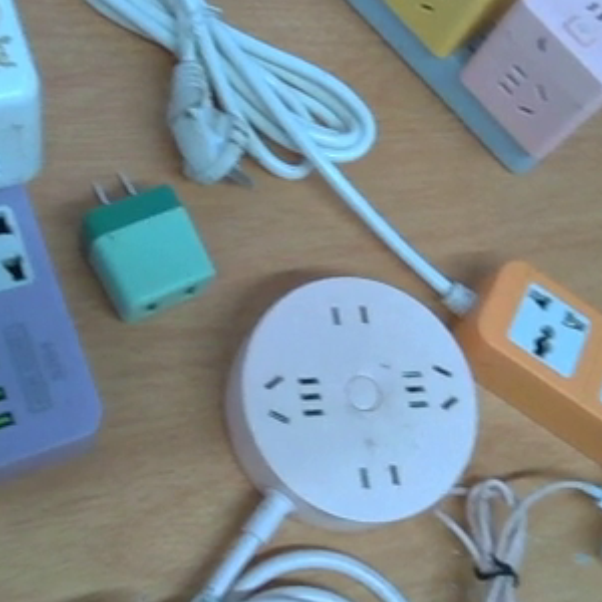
In normalised coordinates running from -1 at the left edge to +1 at the right edge, is the green adapter near (143, 245)'s horizontal coordinate negative or positive?
=> negative
Relative to the green adapter near (143, 245), is the camera's pointing error a rightward one?
=> yes
